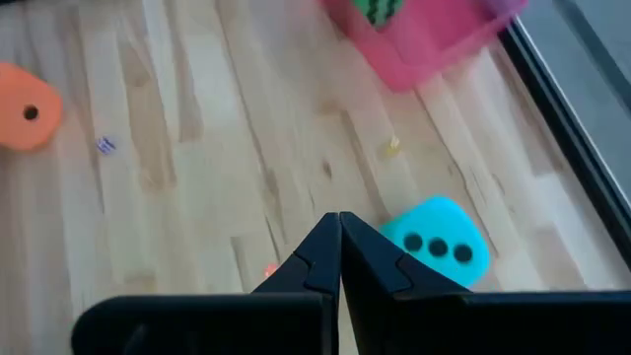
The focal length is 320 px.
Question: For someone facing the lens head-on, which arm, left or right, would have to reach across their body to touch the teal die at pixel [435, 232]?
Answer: right

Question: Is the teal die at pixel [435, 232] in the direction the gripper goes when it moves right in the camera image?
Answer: yes

